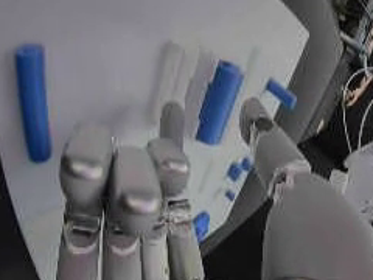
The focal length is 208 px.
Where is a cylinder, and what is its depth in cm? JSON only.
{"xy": [216, 102], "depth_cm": 17.6}
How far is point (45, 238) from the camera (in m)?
0.14
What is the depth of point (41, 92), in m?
0.08
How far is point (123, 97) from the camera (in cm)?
13.7
